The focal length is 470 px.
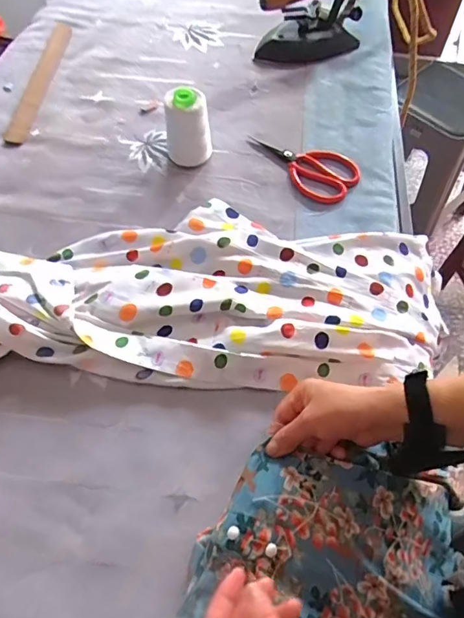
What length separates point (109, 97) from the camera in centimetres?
82.8

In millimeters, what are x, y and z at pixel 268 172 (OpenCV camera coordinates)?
(57, -212, 725)

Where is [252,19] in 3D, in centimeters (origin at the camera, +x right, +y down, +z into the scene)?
(4.1, -59.4, 94.3)

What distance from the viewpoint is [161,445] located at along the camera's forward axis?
0.511m

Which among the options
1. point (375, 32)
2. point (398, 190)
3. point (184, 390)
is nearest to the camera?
point (184, 390)

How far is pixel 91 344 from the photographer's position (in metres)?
0.548

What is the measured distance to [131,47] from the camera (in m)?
0.916

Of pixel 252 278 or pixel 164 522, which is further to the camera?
pixel 252 278

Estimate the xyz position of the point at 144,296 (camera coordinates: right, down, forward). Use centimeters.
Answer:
(-10.7, -1.6, 58.7)

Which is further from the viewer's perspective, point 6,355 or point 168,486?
point 6,355

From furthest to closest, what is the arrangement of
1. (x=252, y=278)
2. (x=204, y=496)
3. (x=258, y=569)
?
(x=252, y=278), (x=204, y=496), (x=258, y=569)

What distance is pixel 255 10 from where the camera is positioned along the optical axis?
942mm

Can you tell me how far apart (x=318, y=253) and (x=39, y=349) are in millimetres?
361

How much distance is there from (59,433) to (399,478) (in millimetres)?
354

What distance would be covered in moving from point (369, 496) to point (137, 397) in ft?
0.859

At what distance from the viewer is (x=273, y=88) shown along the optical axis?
2.758ft

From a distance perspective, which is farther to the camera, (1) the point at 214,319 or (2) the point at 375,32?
(2) the point at 375,32

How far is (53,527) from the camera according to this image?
47.8 cm

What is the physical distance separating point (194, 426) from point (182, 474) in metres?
0.048

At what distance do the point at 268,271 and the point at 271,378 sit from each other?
0.451ft

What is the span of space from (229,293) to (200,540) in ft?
0.868

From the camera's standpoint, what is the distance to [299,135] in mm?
762

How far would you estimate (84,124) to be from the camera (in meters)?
0.787
